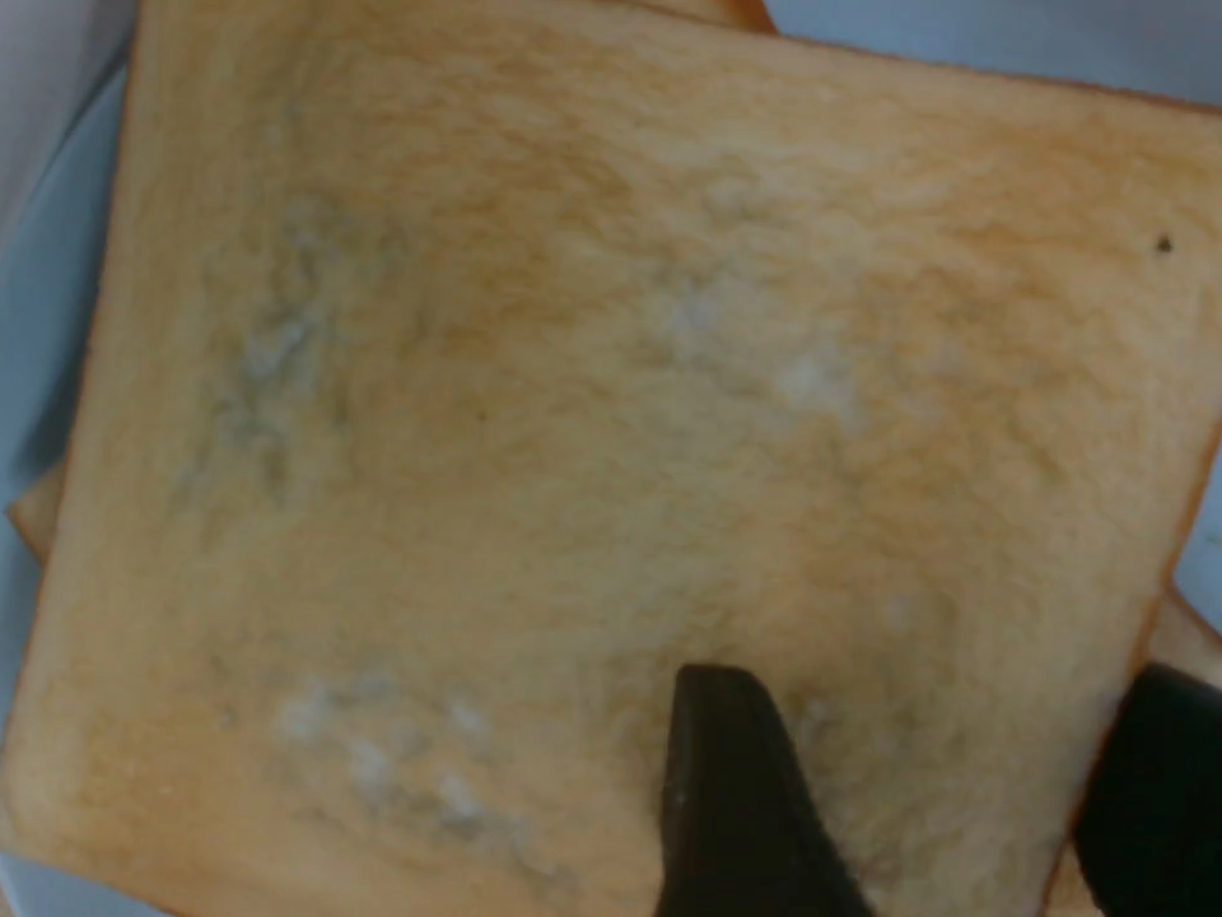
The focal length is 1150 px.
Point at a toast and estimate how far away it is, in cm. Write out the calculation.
Location: (639, 380)
Edge pixels: (81, 402), (1157, 594)
Apparent size = √((1157 − 81)² + (594 − 402)²) = 1093 px
Physical size ≈ 10.5 cm
Distance = focal length × physical size / apparent size = 1150 × 10.5 / 1093 = 11.0 cm
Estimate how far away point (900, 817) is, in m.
0.108
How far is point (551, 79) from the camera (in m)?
0.111
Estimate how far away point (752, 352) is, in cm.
10.9
